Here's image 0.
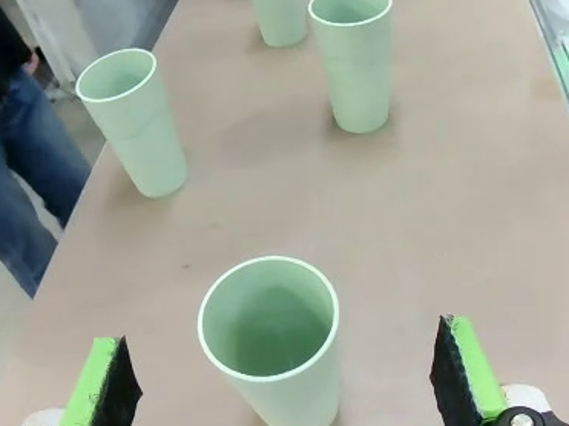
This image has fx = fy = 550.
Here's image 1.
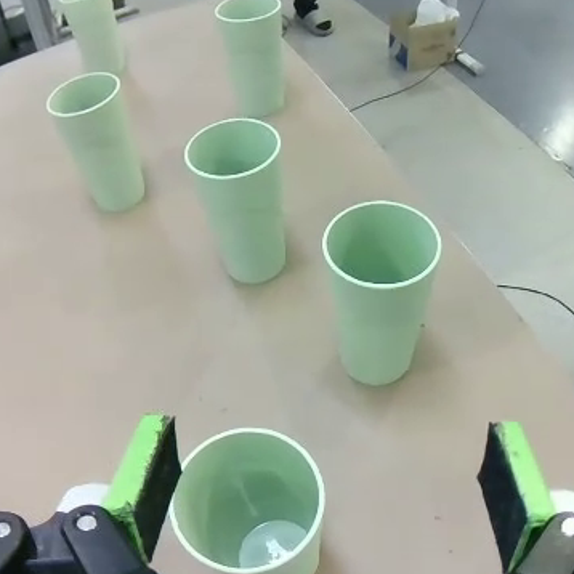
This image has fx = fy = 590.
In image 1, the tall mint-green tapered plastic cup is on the right.
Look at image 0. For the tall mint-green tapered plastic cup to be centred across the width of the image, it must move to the right.
